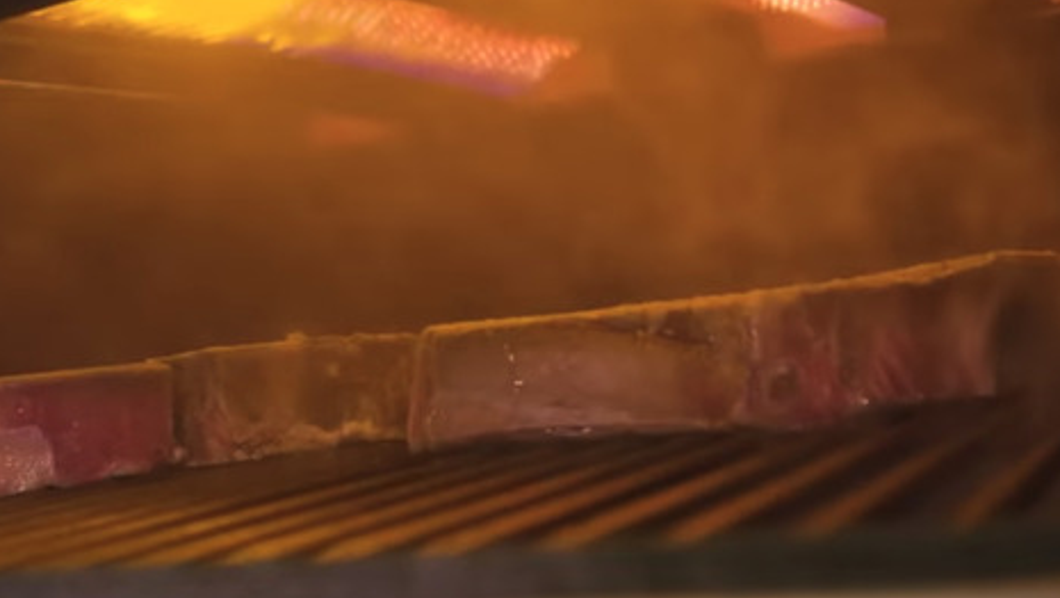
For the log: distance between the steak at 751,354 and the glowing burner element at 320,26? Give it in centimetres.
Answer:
The straight-line distance between the steak at 751,354 and the glowing burner element at 320,26 is 22.5 cm.
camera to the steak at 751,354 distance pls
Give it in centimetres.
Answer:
From the lens, the steak at 751,354 is about 62.8 cm away.
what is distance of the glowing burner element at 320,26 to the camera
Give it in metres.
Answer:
The z-distance from the camera to the glowing burner element at 320,26 is 0.769 m.
